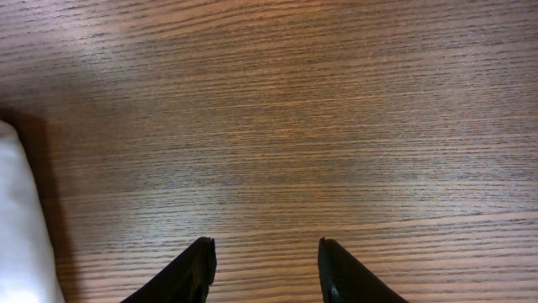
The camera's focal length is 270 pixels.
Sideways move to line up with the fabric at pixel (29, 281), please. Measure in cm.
left 15.3 centimeters
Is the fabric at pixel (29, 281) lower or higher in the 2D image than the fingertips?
lower
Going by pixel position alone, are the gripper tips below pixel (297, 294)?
no
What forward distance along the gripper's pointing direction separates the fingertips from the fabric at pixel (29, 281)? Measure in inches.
2.0 inches
